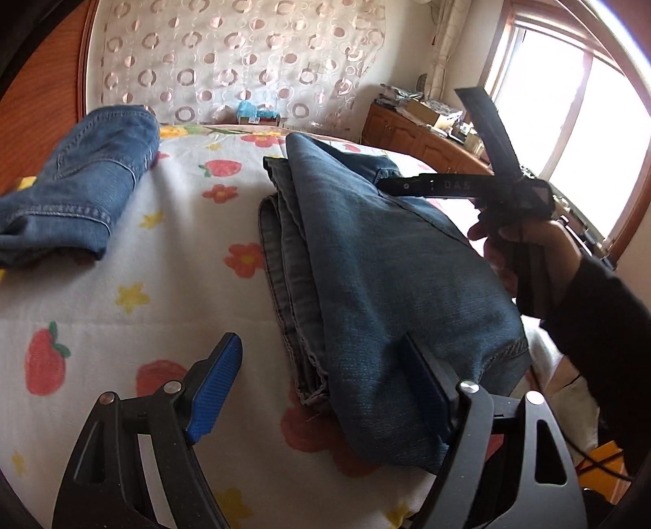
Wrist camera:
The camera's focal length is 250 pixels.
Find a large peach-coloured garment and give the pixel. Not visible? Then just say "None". None
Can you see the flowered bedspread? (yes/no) Yes.
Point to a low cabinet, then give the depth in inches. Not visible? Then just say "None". 423,143, 56 inches
